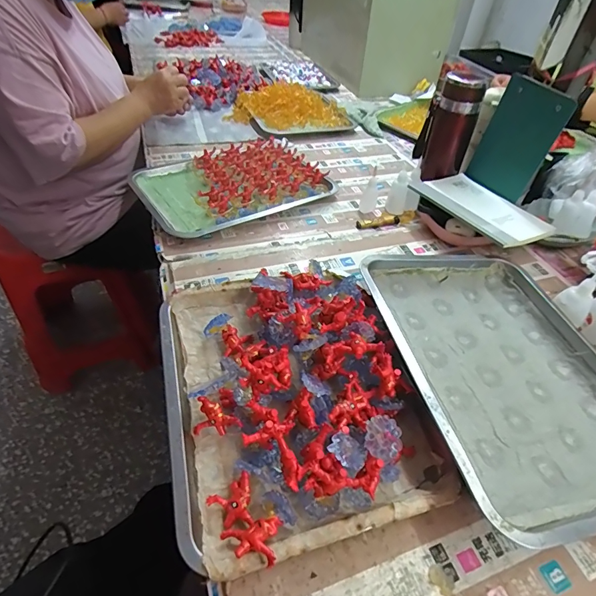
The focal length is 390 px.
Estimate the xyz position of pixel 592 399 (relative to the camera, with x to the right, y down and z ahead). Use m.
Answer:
(0.336, 0.116, 0.436)

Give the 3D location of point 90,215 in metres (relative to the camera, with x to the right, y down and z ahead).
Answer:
(-0.481, -0.192, 0.908)

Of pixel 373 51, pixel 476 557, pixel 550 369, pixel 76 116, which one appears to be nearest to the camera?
pixel 476 557

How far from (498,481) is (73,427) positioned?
3.759 feet

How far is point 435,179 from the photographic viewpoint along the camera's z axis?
696 millimetres

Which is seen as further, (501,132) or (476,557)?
(501,132)

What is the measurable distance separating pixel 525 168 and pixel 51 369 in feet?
4.372

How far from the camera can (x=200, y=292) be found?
19.40 inches

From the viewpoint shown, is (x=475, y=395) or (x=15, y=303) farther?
(x=15, y=303)

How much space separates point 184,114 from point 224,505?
1047mm

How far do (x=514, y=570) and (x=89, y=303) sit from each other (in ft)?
5.108

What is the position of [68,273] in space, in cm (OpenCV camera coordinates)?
(-59.8, -6.4, 101.6)

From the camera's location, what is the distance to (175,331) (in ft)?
1.487

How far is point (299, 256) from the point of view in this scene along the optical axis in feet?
1.955

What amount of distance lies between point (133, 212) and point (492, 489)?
901 millimetres

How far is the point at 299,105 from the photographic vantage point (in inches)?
43.23

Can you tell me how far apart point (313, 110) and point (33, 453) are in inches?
48.09

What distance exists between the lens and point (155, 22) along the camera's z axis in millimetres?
2269

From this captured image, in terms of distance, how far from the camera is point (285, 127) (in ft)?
3.421

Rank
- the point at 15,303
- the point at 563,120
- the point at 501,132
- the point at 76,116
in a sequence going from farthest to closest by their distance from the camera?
the point at 15,303 > the point at 76,116 > the point at 501,132 > the point at 563,120

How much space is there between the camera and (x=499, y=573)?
0.312 metres

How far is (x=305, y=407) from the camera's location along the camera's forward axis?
1.158ft
